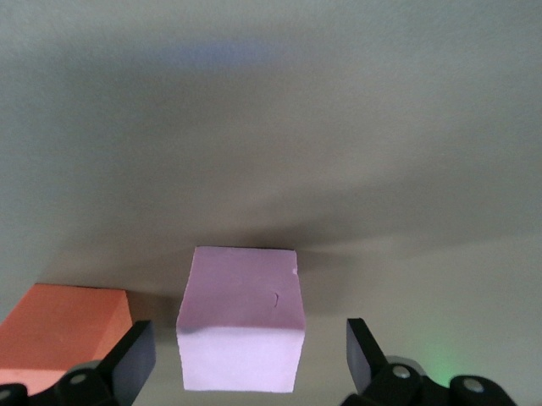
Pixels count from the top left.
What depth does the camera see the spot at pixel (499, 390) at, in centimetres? 9.4cm.
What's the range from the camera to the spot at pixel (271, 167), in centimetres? 17.3cm.
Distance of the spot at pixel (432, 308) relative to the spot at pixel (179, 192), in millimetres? 194mm.
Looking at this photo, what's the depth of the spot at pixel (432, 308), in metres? 0.236m.
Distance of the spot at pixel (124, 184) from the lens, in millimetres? 178mm.
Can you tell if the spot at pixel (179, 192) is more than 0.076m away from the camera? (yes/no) Yes.
